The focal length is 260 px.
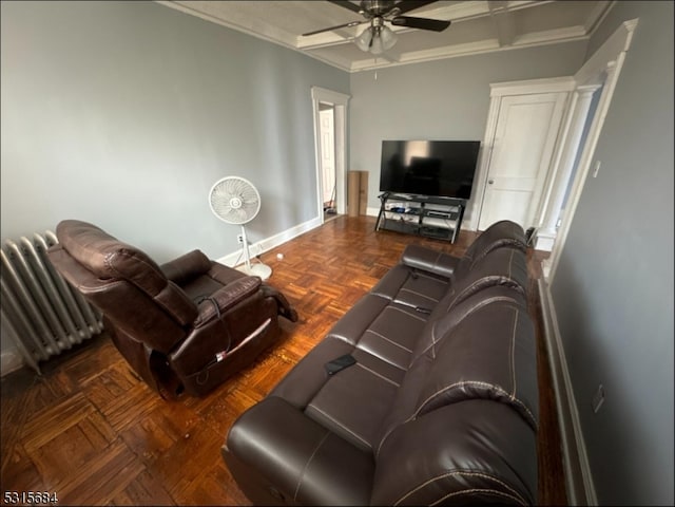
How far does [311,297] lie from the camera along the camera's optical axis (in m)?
2.42

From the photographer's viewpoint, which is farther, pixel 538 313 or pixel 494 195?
pixel 494 195

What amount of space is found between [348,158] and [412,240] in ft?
6.37

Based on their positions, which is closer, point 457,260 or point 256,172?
point 457,260

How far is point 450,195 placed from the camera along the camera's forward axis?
3.70 m

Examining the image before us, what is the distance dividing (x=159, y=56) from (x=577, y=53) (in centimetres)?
412

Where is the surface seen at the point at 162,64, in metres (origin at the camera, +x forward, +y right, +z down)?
(2.07, -1.37, -1.48)

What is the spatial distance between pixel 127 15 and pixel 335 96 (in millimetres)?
2646

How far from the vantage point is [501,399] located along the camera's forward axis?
57cm

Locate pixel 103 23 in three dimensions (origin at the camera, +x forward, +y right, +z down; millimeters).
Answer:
(1739, -1542, -1514)

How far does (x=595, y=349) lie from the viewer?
123 centimetres

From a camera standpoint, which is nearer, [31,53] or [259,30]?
[31,53]

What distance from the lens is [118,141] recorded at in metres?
1.92

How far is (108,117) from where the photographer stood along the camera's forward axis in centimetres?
185

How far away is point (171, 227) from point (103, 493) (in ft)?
6.05

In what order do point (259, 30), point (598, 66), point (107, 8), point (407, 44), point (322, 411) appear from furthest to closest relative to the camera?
point (407, 44) > point (259, 30) > point (598, 66) > point (107, 8) > point (322, 411)

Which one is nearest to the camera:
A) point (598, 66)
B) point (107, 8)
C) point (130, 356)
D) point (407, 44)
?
point (130, 356)

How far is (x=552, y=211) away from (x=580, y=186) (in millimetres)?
1445

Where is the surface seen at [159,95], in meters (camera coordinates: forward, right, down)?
(2.09, -1.41, -1.25)

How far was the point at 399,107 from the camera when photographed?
3.99m

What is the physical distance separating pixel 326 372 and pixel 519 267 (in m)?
0.94

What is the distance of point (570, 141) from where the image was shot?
3.01 metres

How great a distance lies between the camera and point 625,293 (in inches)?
42.1
